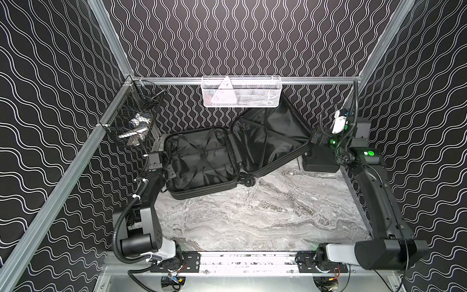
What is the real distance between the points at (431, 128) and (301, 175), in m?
0.552
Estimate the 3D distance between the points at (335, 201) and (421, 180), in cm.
36.5
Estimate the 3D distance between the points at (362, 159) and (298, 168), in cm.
57.5
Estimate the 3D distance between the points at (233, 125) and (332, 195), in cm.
67.9
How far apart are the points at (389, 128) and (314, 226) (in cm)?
53.9
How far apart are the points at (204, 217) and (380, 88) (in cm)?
102.2
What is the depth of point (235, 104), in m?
0.925
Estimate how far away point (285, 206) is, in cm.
91.4
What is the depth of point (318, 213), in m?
0.891
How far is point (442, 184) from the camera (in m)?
0.572
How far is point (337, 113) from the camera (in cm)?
65.2
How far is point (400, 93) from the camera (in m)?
0.726
